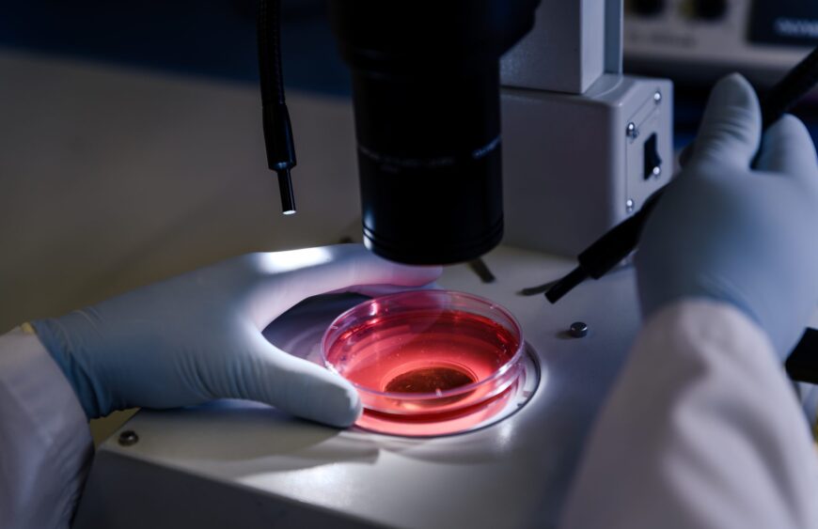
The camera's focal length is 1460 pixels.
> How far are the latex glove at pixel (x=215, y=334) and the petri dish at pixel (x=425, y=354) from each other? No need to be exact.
approximately 98 mm
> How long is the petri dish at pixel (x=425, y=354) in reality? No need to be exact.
approximately 92 mm
